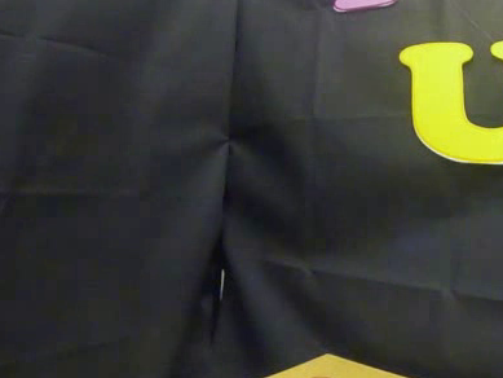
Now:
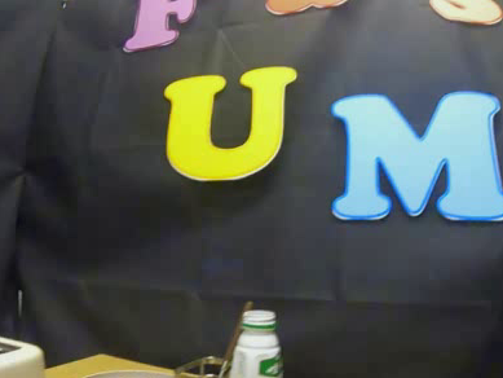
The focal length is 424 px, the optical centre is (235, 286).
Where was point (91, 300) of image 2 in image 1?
[320, 291]
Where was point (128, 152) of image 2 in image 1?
[361, 122]
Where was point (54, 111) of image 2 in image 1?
[262, 75]
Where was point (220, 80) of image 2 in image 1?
[465, 49]
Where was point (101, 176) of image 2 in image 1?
[333, 149]
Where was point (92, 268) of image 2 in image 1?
[323, 254]
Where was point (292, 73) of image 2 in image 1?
out of view
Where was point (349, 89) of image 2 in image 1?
out of view
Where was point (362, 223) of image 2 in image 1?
out of view
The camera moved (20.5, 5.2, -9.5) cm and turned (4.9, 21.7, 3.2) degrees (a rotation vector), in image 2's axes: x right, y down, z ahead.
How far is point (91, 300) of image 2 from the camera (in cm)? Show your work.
Match in image 1: (320, 291)
Lens distortion: too large to triangulate
Estimated depth ≈ 106.3 cm
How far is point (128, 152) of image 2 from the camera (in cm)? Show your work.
Match in image 1: (361, 122)
Lens distortion: too large to triangulate
Estimated depth ≈ 103.3 cm
